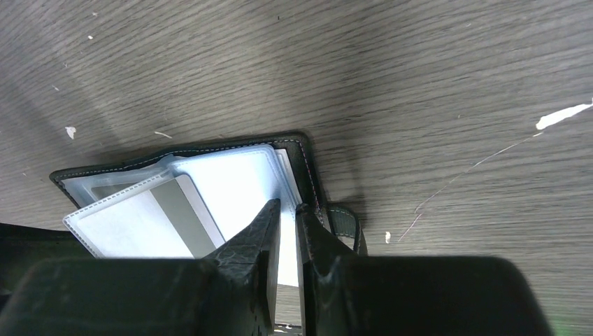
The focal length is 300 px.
Checking: how far is point (508, 58) from my camera right now, in centimetres? Roughly is fine. Reply in plain English. Answer: The distance between the lens and point (508, 58) is 9 cm.
Which object, point (503, 222) or point (324, 23), has more distance to the camera? Reply in plain English. Answer: Depth comparison of point (503, 222) and point (324, 23): the farther is point (503, 222).
Which is nearer to the camera, would you say: point (372, 206) or point (508, 140)? Reply in plain English. Answer: From the camera's viewpoint, the closer of point (372, 206) and point (508, 140) is point (508, 140).
Not the pixel distance, the real one: how far is point (324, 23) from point (503, 222), in centimetres? Roughly is fine. Reply in plain English. Answer: As the crow flies, point (324, 23) to point (503, 222) is 11 cm.
Judge whether point (517, 255) lies more than 25 cm away from the camera. Answer: no
Point (350, 224) from point (508, 58), distance, in centimetres? Roughly is fine. Reply in plain English. Answer: The Euclidean distance from point (350, 224) to point (508, 58) measures 9 cm.
how far apart point (508, 140) and point (372, 206)
[centimetres] Roughly is fine. Reply in plain English. Answer: Going straight from point (508, 140) to point (372, 206) covers 6 cm.
